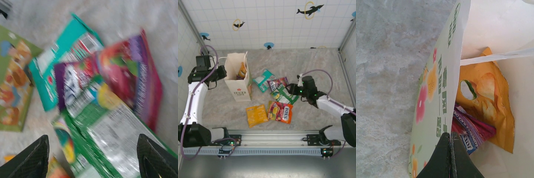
How far are the fingers' ends from the orange packet at column 493, row 104? Answer in inches. Digits only.
5.8
